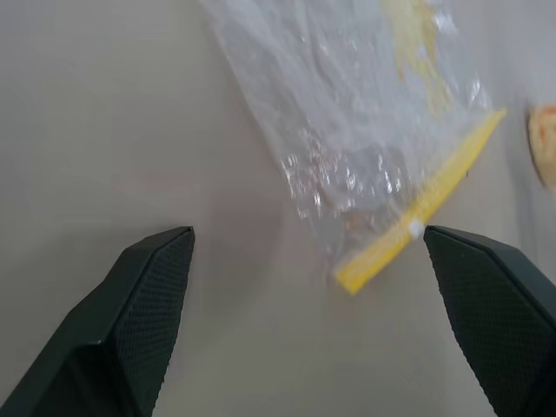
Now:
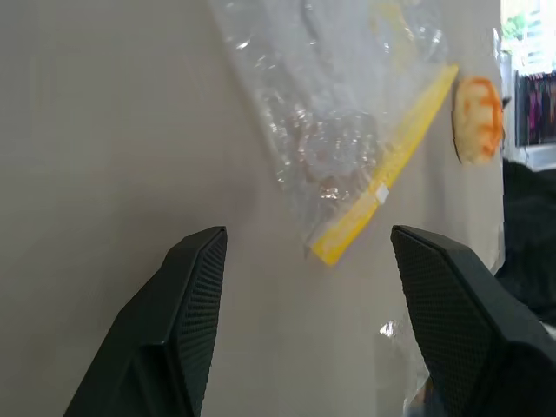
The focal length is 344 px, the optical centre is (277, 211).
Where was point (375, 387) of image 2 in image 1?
hidden
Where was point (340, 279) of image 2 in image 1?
hidden
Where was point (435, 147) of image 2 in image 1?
[515, 170]
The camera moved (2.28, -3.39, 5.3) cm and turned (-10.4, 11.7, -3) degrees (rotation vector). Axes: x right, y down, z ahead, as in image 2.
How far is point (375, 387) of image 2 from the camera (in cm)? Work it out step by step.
Match in image 1: hidden, so can't triangulate
Depth ≈ 21.3 cm
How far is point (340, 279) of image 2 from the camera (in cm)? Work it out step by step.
Match in image 1: hidden, so can't triangulate
Depth ≈ 17.3 cm
